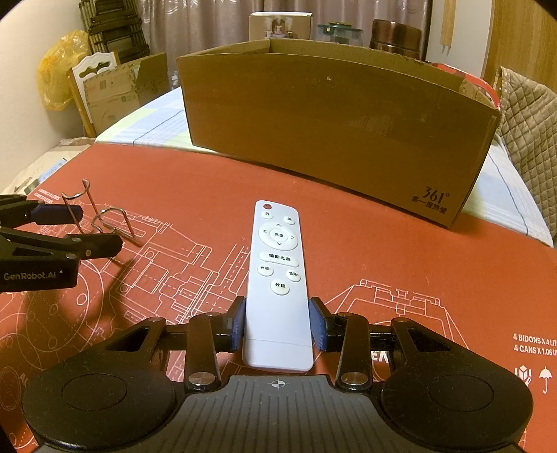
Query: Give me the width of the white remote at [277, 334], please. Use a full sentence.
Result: The span of the white remote at [277, 334] from edge to edge is 3.4 centimeters.
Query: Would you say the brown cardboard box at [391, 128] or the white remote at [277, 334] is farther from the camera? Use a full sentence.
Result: Of the brown cardboard box at [391, 128] and the white remote at [277, 334], the one sitting further away is the brown cardboard box.
